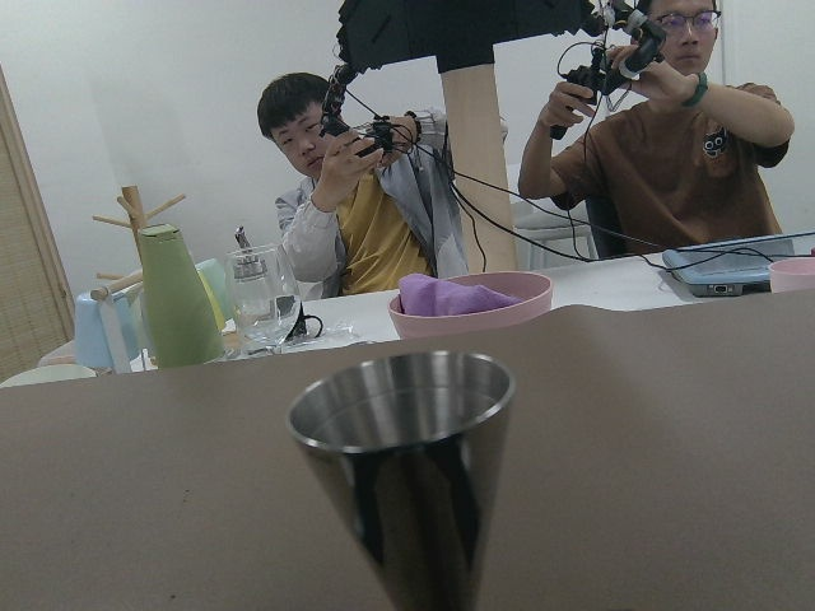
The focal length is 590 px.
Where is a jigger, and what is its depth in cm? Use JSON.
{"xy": [405, 471], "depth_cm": 10.4}
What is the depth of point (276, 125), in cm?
136.2
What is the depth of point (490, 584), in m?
0.226
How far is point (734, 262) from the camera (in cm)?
89.7
